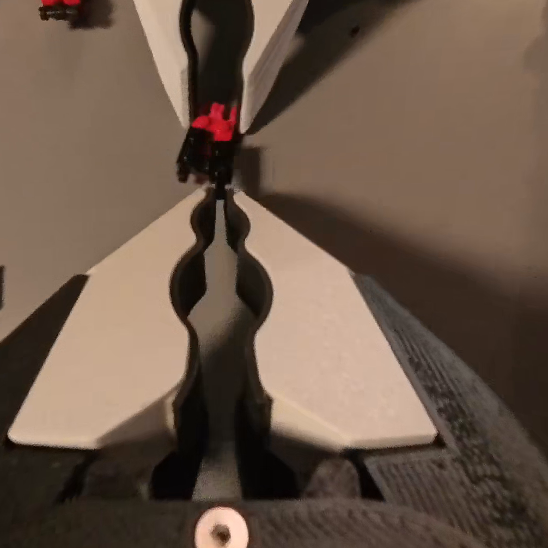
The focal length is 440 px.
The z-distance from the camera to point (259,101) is 16.0 cm.
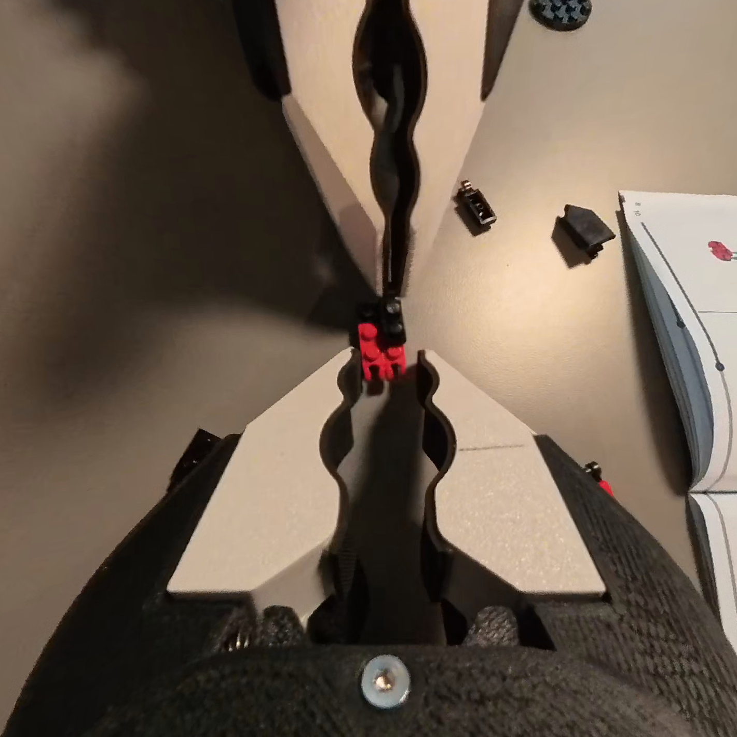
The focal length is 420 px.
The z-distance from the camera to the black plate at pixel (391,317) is 15.1 cm.
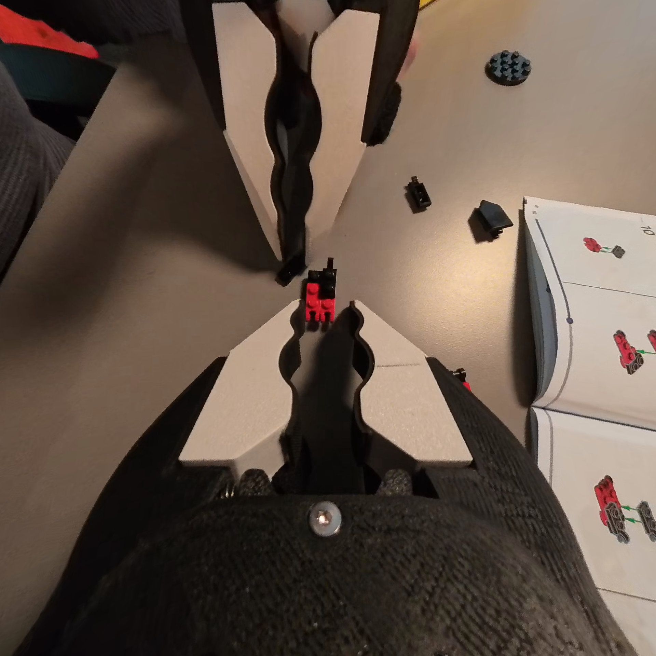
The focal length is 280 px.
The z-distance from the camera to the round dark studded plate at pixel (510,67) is 21.1 cm.
